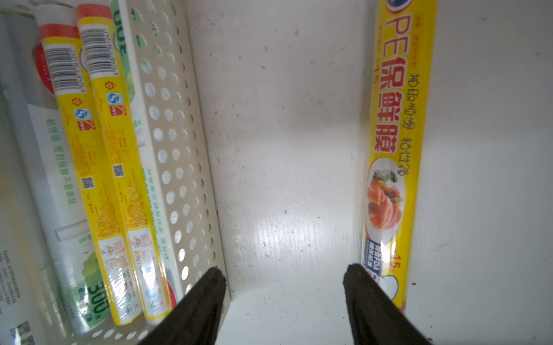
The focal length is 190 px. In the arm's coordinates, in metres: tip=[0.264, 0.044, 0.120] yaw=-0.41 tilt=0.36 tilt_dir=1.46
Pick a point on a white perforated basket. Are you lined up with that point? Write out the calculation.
White perforated basket: at (162, 66)
Going straight down, the gripper lands at: (295, 208)
Offset right in the image ≈ -0.100 m
Offset up in the image ≈ 0.117 m
Image right, in the arm's axes = (cos(yaw), sin(yaw)) = (cos(-0.41), sin(-0.41)) = (0.917, -0.399)
Image up, in the arm's axes = (-sin(yaw), cos(yaw)) = (0.399, 0.917)
Move = offset right · image right + offset up · image up = -0.100 · (0.917, -0.399) + 0.117 · (0.399, 0.917) = (-0.045, 0.147) m
Goal = tip + move = (0.264, 0.044) + (-0.045, 0.147) = (0.219, 0.191) m
Length of the move = √((-0.045)² + 0.147²) = 0.154 m
Lined up (within 0.02 m)? 0.154 ≥ 0.02, so no
